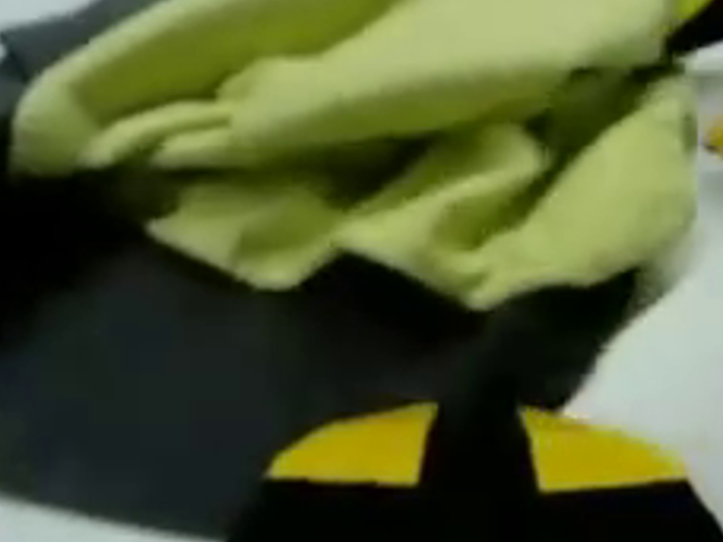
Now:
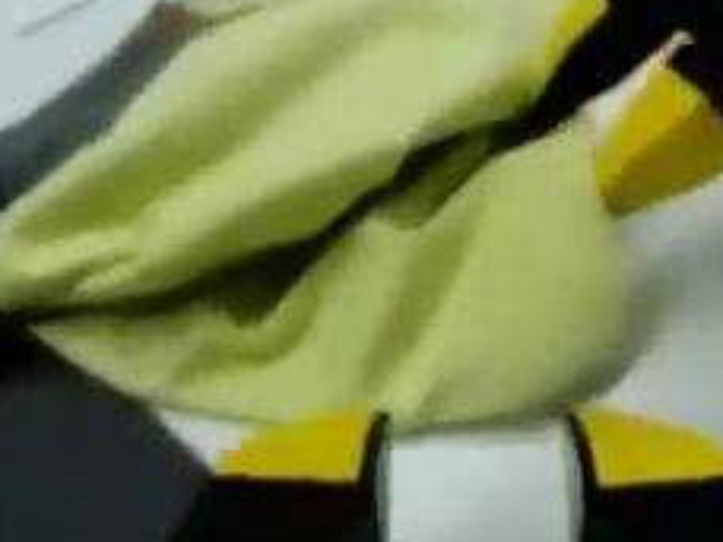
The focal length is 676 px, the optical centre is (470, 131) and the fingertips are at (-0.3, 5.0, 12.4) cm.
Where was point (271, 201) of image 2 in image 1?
[383, 92]
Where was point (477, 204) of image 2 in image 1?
[609, 120]
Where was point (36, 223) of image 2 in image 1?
[107, 87]
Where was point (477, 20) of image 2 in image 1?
out of view
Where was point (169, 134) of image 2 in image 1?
[268, 15]
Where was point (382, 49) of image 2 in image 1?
out of view
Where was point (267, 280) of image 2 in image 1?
[372, 166]
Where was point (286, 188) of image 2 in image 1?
[401, 82]
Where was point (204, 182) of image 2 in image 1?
[307, 64]
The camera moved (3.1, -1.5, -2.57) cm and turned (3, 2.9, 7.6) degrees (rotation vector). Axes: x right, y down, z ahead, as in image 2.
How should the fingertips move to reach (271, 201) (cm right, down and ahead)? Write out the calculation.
Same point in image 1: (383, 92)
Lens distortion: too large to triangulate
Depth ≈ 17.5 cm
Right of the camera ≈ -5.4 cm
Down from the camera ≈ 1.9 cm
From the fingertips = (right, down, depth) - fingertips = (-5.4, 1.9, 17.5) - (-0.3, 5.0, 12.4) = (-5.1, -3.1, 5.1) cm
Between the fingers? no
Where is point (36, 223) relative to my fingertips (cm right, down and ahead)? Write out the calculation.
Same point in image 1: (107, 87)
Lens distortion: too large to triangulate
Depth ≈ 16.7 cm
Right of the camera ≈ -12.7 cm
Down from the camera ≈ 2.7 cm
From the fingertips = (right, down, depth) - fingertips = (-12.7, 2.7, 16.7) - (-0.3, 5.0, 12.4) = (-12.4, -2.3, 4.3) cm
Between the fingers? no
